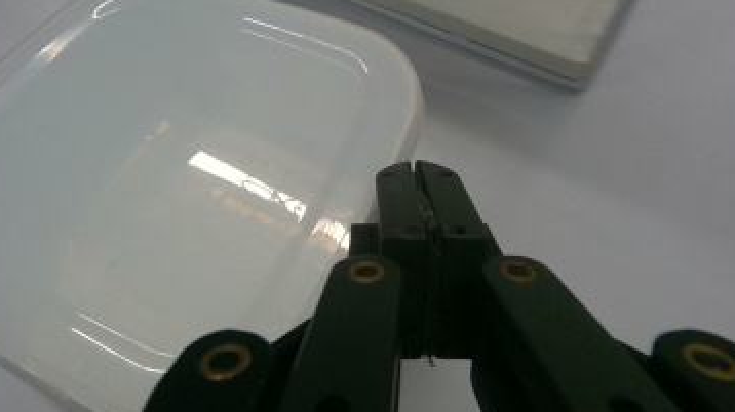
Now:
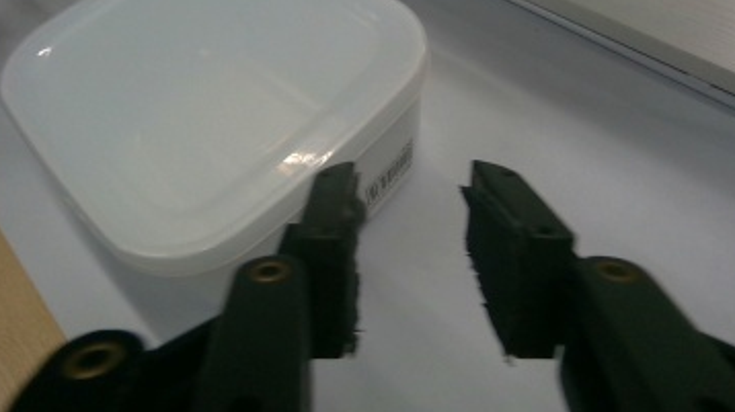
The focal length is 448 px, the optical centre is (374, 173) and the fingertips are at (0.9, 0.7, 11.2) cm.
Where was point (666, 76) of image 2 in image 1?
[434, 36]
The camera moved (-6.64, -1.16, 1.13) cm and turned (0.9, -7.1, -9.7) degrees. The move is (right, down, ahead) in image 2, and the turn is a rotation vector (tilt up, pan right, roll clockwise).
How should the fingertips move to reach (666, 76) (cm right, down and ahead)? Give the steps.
Match in image 1: (434, 36)
Lens distortion: small
With the camera's turn undone = (434, 36) rotated by (-0.9, 7.1, 9.7) degrees = (514, 57)
Shift in x = 514 − 666 = -152 px
Pixels from centre = 514 − 374 = 140 px
Depth = (focal length × move right − pixels from centre × move ahead) ÷ shift = (448 × (-6.64) − 140 × 1.13) ÷ (-152) = (-2974.72 − 158.2) ÷ (-152) = -3132.92 ÷ (-152) = 20.6 cm
Right of the camera = (x − centre x) × depth ÷ focal length = (666 − 374) × 20.6 ÷ 448 = 13.4 cm
Down from the camera = (y − centre y) × depth ÷ focal length = (76 − 173) × 20.6 ÷ 448 = -4.5 cm
Offset = (right, down, depth) − fingertips = (13.4, -4.5, 20.6) − (0.9, 0.7, 11.2) = (12.5, -5.2, 9.4) cm
Between the fingers? no
